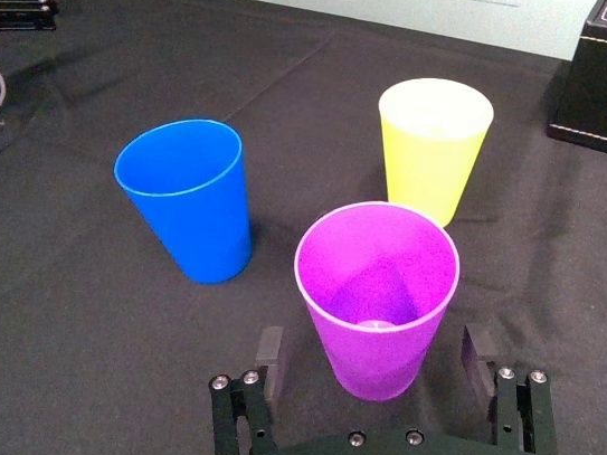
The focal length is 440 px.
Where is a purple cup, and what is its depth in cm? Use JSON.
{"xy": [378, 266], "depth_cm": 21.3}
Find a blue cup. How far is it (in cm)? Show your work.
Pixel: (181, 173)
Endpoints: (155, 127), (249, 257)
Span in the image = sqrt((249 - 155)^2 + (257 - 127)^2) = 160 px
Real span: about 9.2 cm
Depth = focal length * real span / span in the image = 440 * 9.2 / 160 = 25.3 cm
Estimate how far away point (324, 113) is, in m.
0.399
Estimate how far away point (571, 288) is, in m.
0.254
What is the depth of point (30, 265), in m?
0.281
